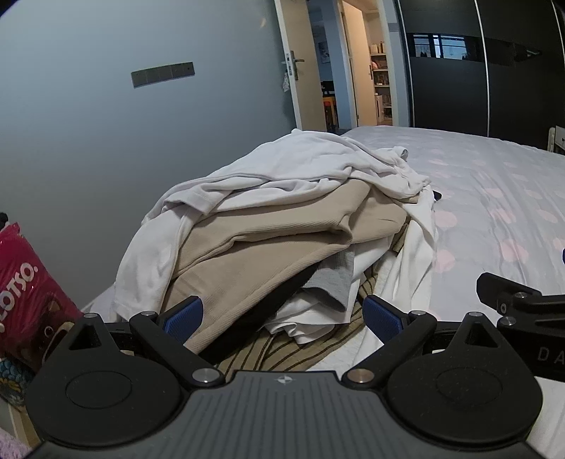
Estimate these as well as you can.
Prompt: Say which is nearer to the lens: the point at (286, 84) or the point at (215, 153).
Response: the point at (215, 153)

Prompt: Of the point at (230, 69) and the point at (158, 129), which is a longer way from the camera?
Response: the point at (230, 69)

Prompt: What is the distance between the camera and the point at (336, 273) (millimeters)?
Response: 265 millimeters

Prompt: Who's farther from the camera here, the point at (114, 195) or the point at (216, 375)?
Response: the point at (114, 195)

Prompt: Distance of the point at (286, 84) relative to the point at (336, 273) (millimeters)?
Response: 1597 millimeters

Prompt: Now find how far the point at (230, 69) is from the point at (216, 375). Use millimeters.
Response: 1466 millimeters

